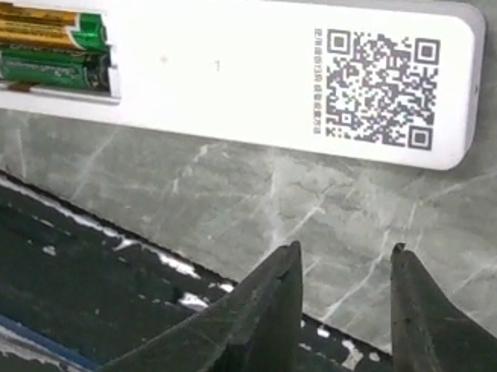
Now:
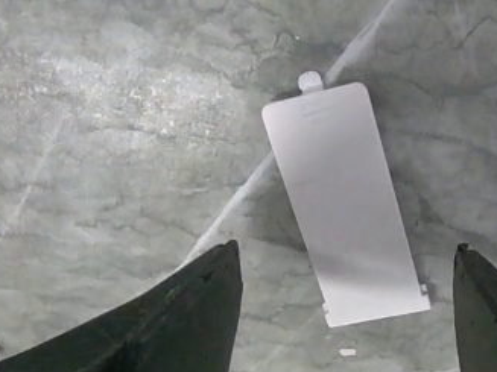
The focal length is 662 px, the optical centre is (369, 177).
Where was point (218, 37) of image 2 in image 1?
out of view
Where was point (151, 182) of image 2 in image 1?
out of view
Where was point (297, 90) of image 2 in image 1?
out of view
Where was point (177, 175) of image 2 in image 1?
out of view
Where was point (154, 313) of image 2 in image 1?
on the gripper
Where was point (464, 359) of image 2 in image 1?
on the gripper
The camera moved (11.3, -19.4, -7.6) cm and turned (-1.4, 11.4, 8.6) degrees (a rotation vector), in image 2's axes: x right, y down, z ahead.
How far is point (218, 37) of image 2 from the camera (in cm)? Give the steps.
In image 1: out of view, so can't triangulate
Depth by eye ≈ 14.0 cm
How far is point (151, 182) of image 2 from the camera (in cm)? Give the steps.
In image 1: out of view, so can't triangulate
Depth by eye ≈ 15.6 cm
